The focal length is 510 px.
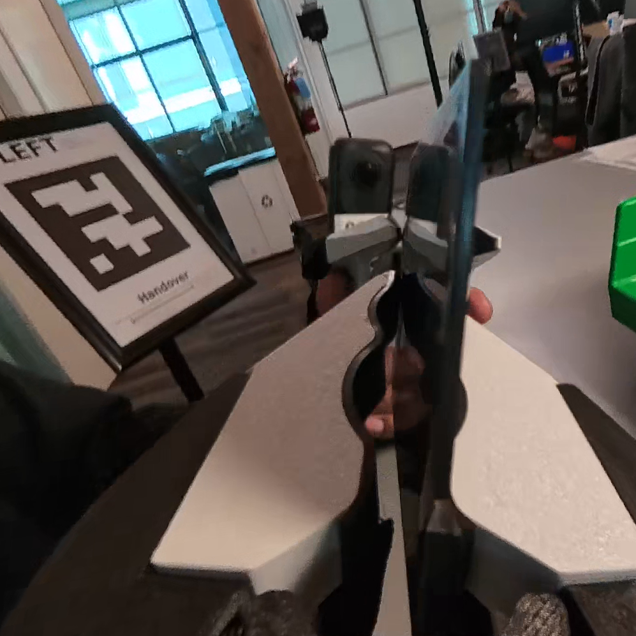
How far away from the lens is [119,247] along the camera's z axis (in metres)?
0.70

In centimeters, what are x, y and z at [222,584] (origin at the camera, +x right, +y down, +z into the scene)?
(-1.1, 3.3, 6.5)

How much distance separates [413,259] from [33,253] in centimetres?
59.7

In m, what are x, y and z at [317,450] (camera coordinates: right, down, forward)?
(0.001, 0.021, 0.082)

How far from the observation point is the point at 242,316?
339.7 centimetres

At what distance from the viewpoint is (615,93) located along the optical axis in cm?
199.1

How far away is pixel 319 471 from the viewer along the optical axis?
0.257 feet

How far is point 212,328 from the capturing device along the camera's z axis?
11.165 ft

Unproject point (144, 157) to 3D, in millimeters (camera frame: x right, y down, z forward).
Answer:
(-228, -219, 775)

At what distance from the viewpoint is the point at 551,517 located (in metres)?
0.07

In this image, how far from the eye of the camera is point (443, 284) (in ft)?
0.29

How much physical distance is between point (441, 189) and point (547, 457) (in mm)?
54

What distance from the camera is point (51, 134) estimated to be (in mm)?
707

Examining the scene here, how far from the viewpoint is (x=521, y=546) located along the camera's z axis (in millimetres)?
63
